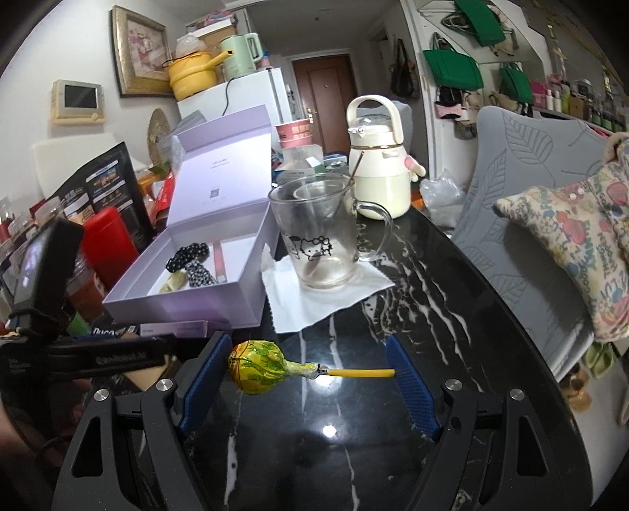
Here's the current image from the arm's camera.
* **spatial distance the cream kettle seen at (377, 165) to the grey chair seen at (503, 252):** 27.2 centimeters
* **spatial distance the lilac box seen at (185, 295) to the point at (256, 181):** 25.9 centimeters
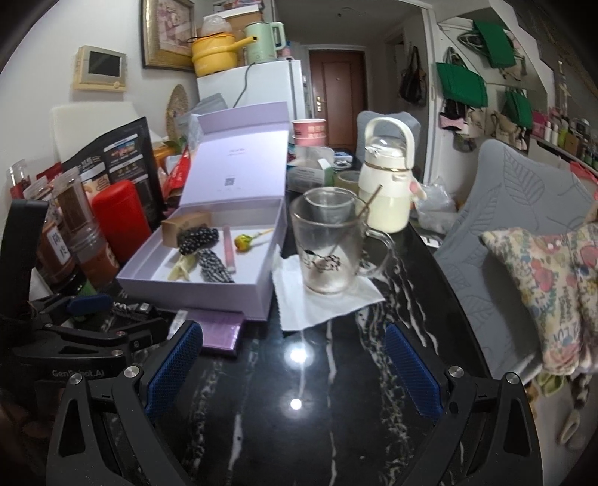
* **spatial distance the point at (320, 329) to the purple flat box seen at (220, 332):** 11.1 centimeters
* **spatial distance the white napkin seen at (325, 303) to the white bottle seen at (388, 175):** 21.3 centimeters
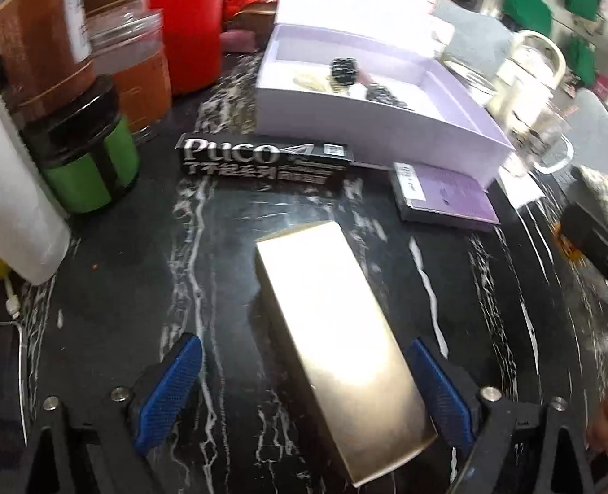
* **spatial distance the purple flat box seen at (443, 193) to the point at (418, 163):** 3.4 centimeters
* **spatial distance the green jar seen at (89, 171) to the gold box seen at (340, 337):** 16.9 centimeters
